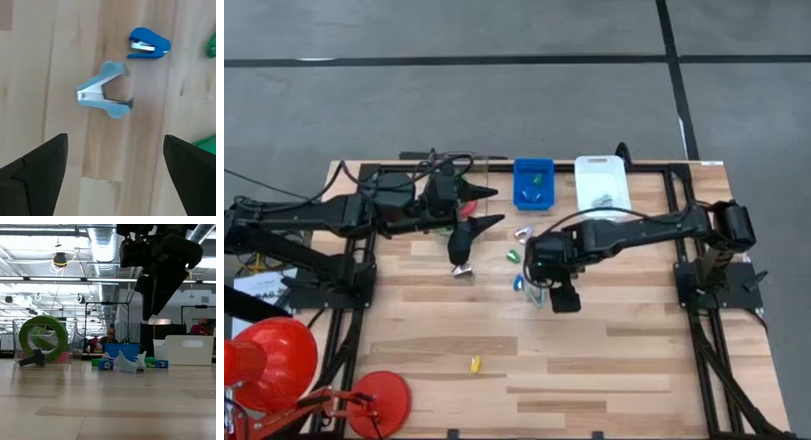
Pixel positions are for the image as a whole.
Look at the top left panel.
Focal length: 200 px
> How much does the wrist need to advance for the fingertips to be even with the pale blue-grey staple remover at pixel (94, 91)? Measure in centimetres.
8.6 cm
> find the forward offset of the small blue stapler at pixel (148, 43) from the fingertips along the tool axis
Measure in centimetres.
9.6 cm
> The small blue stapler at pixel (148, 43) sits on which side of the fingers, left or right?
right
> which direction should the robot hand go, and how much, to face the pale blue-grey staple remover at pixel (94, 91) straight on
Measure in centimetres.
1.5 cm left / 0.6 cm up
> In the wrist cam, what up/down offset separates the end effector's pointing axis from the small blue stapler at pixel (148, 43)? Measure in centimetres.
5.0 cm up
